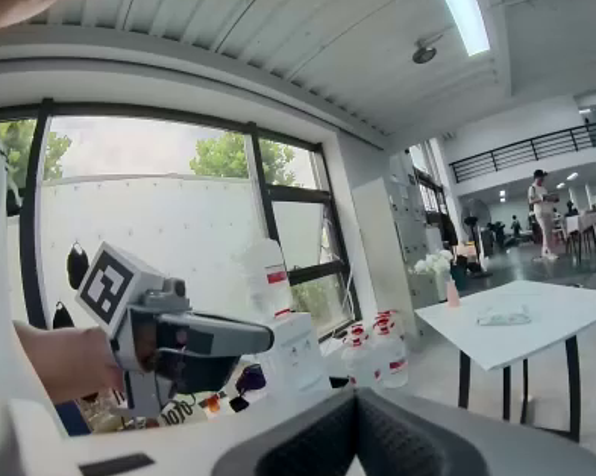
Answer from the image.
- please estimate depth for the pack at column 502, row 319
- 54.6 cm.
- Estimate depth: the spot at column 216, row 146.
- 203.5 cm.
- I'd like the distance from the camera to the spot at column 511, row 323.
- 51.8 cm.
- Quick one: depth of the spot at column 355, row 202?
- 249.3 cm.
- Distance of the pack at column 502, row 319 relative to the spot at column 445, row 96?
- 311.8 cm.
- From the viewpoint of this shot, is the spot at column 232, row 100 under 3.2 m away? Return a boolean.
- True
